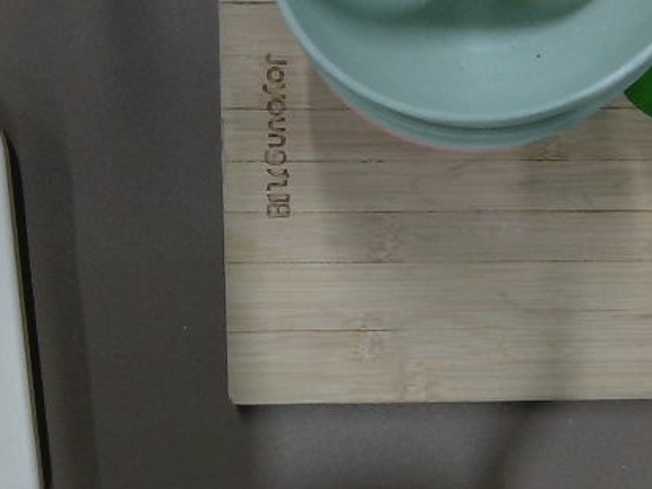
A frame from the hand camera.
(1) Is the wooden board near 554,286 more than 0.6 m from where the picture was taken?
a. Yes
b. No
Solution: b
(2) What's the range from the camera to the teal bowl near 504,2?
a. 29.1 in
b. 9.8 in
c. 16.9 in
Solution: b
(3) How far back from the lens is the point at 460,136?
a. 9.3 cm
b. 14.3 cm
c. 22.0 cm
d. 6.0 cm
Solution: c
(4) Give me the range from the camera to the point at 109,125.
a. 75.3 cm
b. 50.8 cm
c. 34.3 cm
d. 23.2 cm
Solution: c
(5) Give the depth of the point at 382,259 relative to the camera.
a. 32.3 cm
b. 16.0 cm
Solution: a
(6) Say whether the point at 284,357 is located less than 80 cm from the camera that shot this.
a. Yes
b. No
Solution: a
